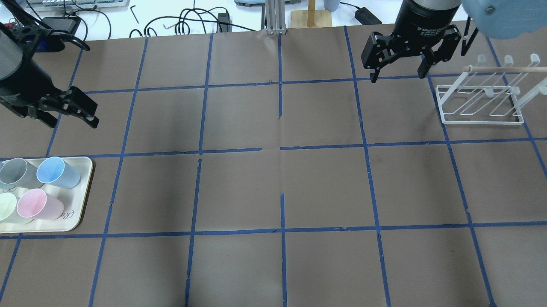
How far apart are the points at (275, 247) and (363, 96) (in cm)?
53.6
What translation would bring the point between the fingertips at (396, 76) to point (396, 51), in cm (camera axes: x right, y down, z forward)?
-3.1, -2.0, -7.7
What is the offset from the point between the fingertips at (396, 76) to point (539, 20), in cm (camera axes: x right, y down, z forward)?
0.8, 2.7, -30.0
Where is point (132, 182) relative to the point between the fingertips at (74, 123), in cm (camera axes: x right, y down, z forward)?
-1.2, 14.5, 26.6
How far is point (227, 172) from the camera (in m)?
0.866
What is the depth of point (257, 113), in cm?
94.2
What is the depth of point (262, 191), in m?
0.833
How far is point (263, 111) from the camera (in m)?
0.944
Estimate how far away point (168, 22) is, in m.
1.235
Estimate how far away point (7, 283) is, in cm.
77.0
